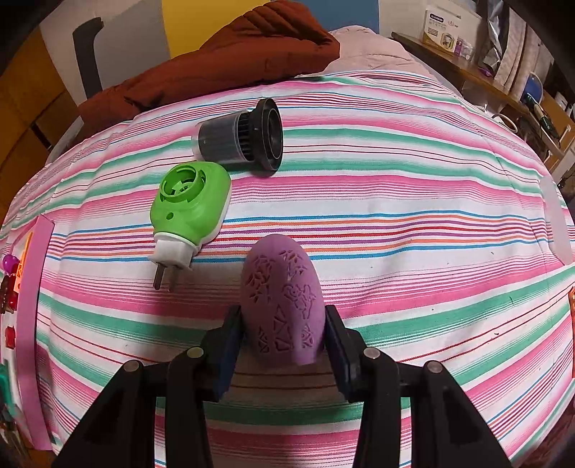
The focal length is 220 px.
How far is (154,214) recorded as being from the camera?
0.409 feet

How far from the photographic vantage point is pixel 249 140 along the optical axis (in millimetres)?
140

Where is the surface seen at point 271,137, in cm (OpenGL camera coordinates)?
(-0.9, 8.7, -15.3)

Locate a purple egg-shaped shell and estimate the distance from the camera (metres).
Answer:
(280, 288), 0.107 metres

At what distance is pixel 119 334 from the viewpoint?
0.12 meters

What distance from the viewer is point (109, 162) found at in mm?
207

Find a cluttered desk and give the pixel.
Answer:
[467,68]

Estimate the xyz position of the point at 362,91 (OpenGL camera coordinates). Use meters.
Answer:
(0.108, 0.216, -0.226)

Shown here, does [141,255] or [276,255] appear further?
[141,255]

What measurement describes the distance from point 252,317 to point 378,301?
0.08m

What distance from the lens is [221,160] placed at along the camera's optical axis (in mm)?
159

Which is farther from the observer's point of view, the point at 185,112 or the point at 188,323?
the point at 185,112

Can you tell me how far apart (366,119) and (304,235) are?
163 mm

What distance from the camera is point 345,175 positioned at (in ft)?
0.55

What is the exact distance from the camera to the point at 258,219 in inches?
6.08

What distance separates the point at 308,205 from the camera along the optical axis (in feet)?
0.52

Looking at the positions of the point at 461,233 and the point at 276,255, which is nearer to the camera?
the point at 276,255

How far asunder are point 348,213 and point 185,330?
0.14m

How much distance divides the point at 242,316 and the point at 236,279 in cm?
3.1
